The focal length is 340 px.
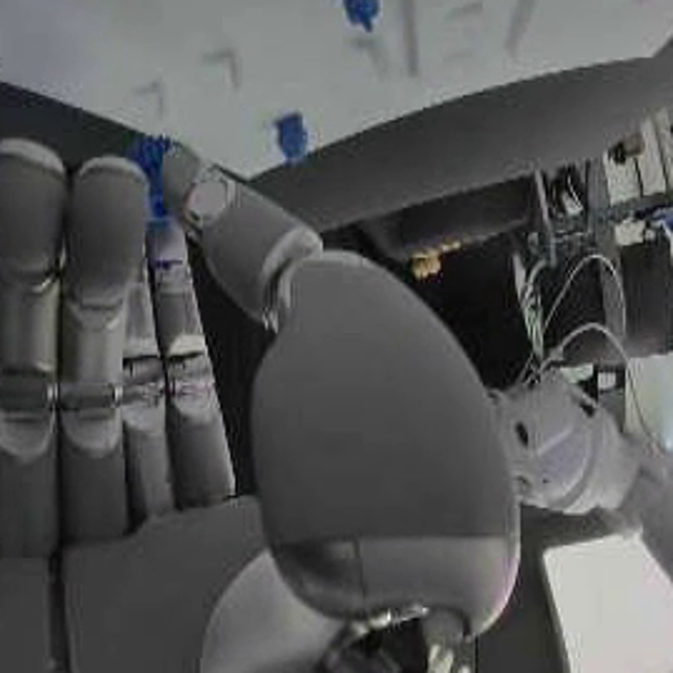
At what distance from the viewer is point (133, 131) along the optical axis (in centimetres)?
16.5

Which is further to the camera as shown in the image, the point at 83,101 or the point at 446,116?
the point at 446,116

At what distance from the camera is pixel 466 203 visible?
4.045 feet

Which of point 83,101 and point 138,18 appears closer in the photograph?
point 138,18

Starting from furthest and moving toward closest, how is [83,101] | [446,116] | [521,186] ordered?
[521,186] > [446,116] > [83,101]

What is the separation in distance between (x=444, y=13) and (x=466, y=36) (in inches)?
1.19

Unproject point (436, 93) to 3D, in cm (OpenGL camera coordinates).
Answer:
(8.3, 14.0, -22.8)

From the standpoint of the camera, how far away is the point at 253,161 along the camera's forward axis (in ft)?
0.876

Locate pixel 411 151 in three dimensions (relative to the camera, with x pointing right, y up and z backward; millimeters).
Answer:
(90, 160, -356)

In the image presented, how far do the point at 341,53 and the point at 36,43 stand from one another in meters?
0.150

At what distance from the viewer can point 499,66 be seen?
0.650 feet

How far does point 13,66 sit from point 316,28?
0.140m

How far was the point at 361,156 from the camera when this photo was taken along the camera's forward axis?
340 mm

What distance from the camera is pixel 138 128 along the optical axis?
6.39 inches

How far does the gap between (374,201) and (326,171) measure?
0.692 feet

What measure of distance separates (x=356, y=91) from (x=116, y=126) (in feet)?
0.512

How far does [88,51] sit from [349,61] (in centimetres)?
13.6

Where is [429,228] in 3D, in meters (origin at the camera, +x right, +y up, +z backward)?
(0.368, 0.322, -1.292)

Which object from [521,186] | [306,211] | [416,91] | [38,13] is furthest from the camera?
[521,186]

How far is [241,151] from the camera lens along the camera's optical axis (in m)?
0.242

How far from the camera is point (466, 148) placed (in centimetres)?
38.3

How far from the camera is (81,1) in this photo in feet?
0.233

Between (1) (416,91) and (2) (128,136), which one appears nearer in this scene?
(2) (128,136)
